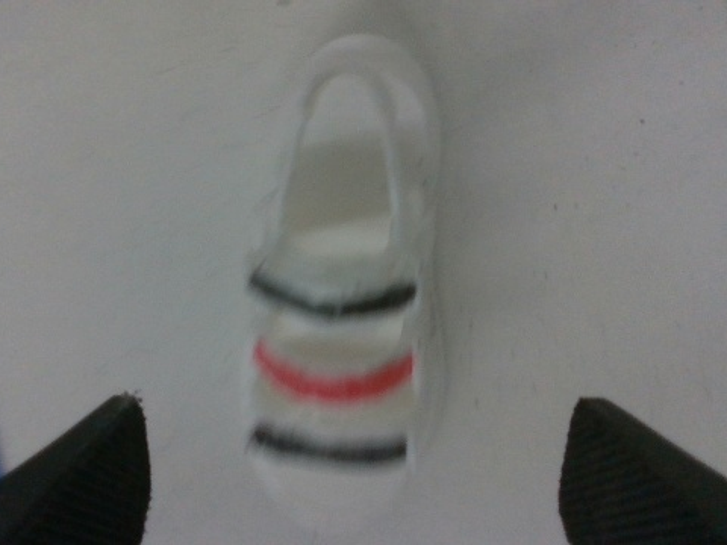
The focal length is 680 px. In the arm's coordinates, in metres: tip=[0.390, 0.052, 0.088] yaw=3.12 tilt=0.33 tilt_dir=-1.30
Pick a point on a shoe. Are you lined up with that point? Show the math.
Shoe: at (343, 303)
Where the gripper would land: (356, 404)
Error right in the picture ≈ -0.004 m
Error up in the picture ≈ 0.023 m
Picture right, in the arm's axes = (cos(yaw), sin(yaw)) = (cos(3.12), sin(3.12)) = (-1.000, 0.022)
Picture up, in the arm's axes = (-sin(yaw), cos(yaw)) = (-0.022, -1.000)
Move = error right × picture right + error up × picture up = -0.004 × (-1.000, 0.022) + 0.023 × (-0.022, -1.000) = (0.003, -0.023) m
Target = tip + move = (0.390, 0.052) + (0.003, -0.023) = (0.393, 0.029) m
Length of the move = √(0.003² + (-0.023)²) = 0.023 m
Lined up (within 0.02 m)? 0.023 ≥ 0.02, so no
